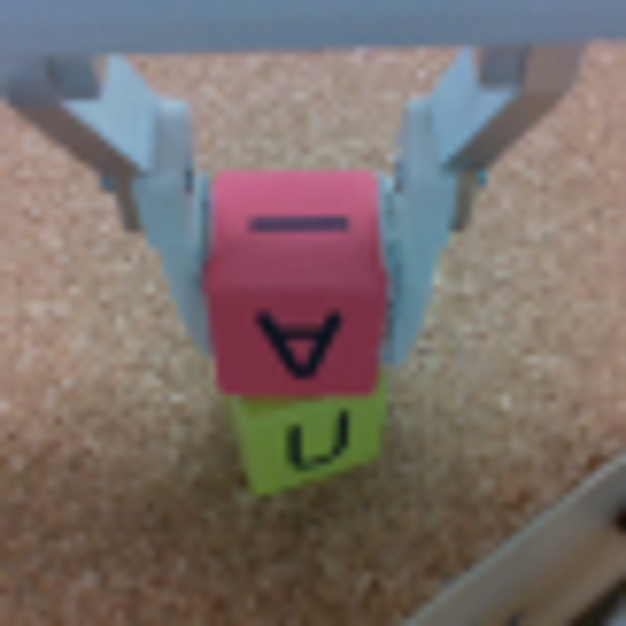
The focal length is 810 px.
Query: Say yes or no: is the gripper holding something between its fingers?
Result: Yes, it is.
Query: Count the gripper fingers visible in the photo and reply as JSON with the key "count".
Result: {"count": 2}
Query: Report the depth value at the point at 220,568. Use centimetres.
Result: Around 19 centimetres.
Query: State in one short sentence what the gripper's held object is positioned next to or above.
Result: The held pink block is just above the yellow-green block.
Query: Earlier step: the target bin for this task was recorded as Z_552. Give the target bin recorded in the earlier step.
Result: Z_552
